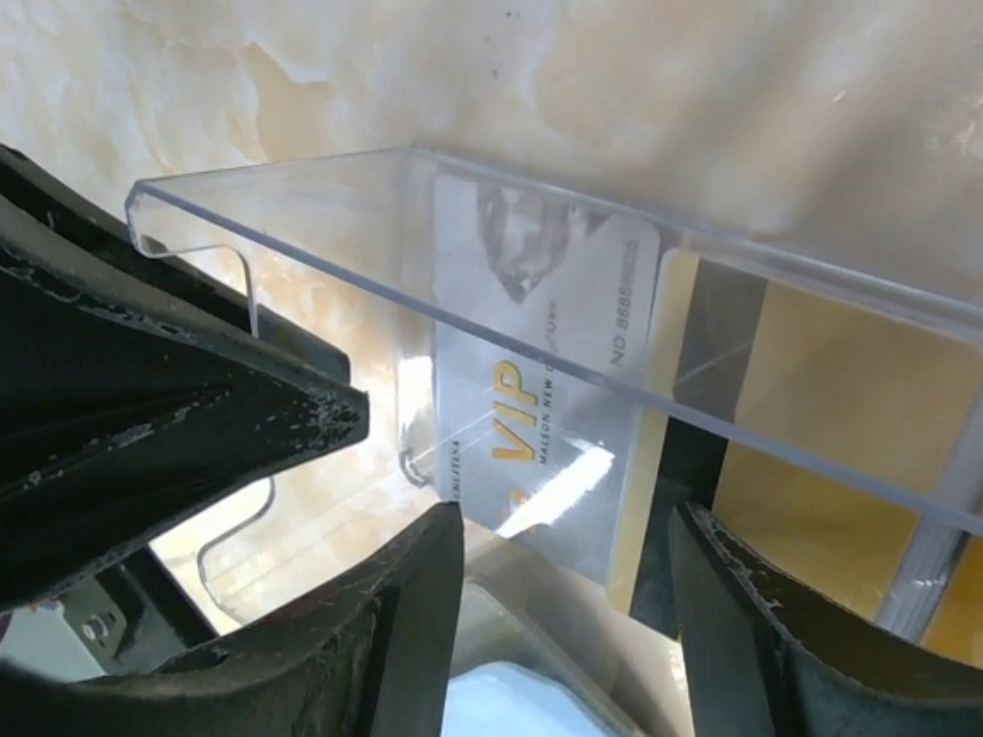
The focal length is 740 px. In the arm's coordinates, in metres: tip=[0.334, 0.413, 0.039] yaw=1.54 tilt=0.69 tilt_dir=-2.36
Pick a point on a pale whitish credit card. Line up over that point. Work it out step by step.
Pale whitish credit card: pixel (544, 264)
Where the gripper would land: (605, 482)
Gap right in the image ≈ -0.019 m
Gap up in the image ≈ 0.044 m
Image right, in the arm's axes = (cos(yaw), sin(yaw)) = (cos(1.54), sin(1.54)) = (0.031, 1.000)
Image up, in the arm's axes = (-sin(yaw), cos(yaw)) = (-1.000, 0.031)
Move = gap right × image right + gap up × image up = -0.019 × (0.031, 1.000) + 0.044 × (-1.000, 0.031) = (-0.045, -0.018) m
New position = tip + move = (0.334, 0.413) + (-0.045, -0.018) = (0.289, 0.395) m
Length of the move = √((-0.045)² + (-0.018)²) = 0.048 m
Lined up to begin with (within 0.02 m)? 0.048 ≥ 0.02, so no
